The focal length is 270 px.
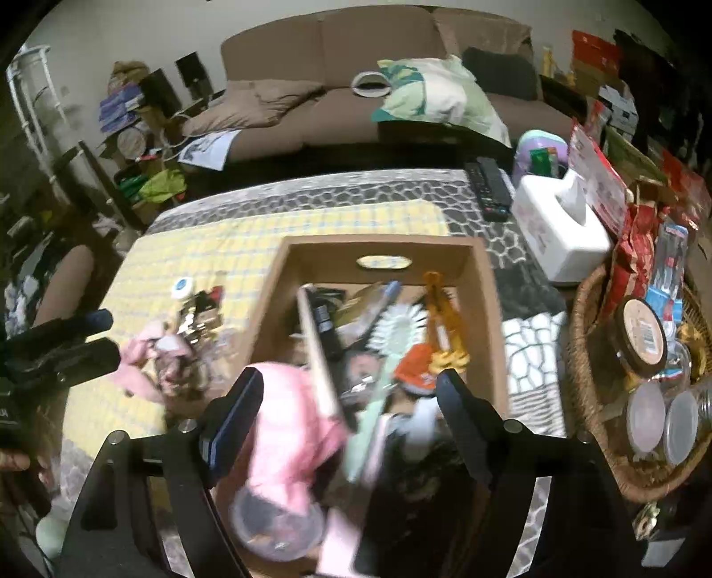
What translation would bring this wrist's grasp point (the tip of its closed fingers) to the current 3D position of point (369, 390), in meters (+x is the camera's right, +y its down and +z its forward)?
(0.017, 0.051, 0.111)

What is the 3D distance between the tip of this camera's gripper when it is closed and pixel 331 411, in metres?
0.111

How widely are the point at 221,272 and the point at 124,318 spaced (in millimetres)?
246

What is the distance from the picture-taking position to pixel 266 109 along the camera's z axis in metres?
0.864

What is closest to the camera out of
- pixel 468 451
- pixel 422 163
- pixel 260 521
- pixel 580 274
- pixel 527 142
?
pixel 468 451

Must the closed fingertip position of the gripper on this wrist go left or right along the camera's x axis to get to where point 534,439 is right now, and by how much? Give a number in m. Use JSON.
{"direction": "right", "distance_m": 0.056}

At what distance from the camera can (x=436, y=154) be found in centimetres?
88.2

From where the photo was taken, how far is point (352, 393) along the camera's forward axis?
23.6 centimetres

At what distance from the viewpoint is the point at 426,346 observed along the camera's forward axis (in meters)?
0.258

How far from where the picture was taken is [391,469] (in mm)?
195

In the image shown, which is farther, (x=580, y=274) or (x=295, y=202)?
(x=295, y=202)

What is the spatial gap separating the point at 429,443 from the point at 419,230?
32.4 cm

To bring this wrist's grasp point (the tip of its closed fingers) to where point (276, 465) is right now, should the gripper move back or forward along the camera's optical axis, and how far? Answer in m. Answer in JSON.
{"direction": "forward", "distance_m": 0.052}

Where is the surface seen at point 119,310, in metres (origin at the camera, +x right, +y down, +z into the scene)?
(-0.488, 0.032, 0.429)

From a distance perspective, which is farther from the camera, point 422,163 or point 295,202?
point 422,163

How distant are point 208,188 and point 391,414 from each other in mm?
1233

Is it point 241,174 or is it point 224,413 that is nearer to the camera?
point 224,413

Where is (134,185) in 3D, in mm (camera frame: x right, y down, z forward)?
(-1340, -688, 1217)

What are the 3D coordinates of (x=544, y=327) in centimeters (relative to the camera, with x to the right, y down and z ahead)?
(25.1, 4.2, 28.7)

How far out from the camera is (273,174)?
101.4cm

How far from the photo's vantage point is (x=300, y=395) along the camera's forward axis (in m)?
0.218

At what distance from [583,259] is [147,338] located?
64.0 centimetres

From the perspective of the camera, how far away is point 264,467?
18.2 cm

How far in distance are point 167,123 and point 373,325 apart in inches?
51.79

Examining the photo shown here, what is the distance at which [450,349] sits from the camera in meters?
0.225

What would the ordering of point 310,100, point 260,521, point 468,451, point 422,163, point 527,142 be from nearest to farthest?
point 468,451 → point 260,521 → point 527,142 → point 422,163 → point 310,100

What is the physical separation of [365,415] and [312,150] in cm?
97.1
